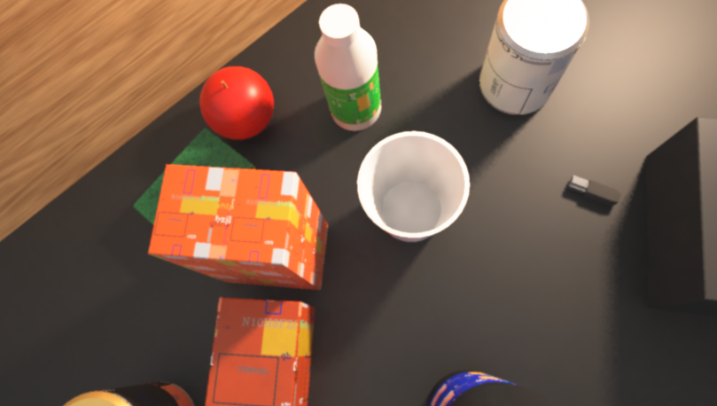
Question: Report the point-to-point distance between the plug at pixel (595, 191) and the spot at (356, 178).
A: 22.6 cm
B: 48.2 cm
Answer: A

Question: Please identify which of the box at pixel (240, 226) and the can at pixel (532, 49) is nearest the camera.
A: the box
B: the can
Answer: A

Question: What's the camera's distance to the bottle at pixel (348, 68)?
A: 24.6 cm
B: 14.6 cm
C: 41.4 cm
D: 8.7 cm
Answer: C

